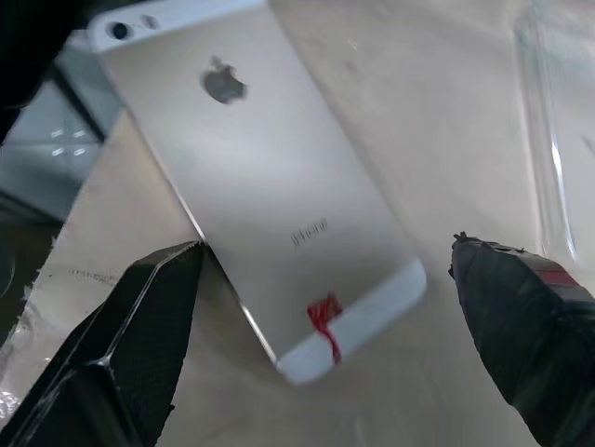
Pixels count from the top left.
From where the picture was taken, the case at (544, 149) is about 15 centimetres away.
Measured from the camera, the farther of point (228, 400) and point (344, 100) is point (344, 100).
Out of point (584, 29) and point (243, 263), the one further from the camera is point (584, 29).
From the camera's viewpoint, the closer of point (174, 279) and point (404, 263) is point (174, 279).
Taking depth into account, the case at (544, 149) and point (404, 263) are 9 centimetres apart.
Point (39, 348) sits 9 centimetres from the camera.
The straight-line distance between point (584, 29) and point (174, 279) is 22 centimetres.
The actual distance between point (344, 100) and point (228, 400) is close to 10 centimetres.
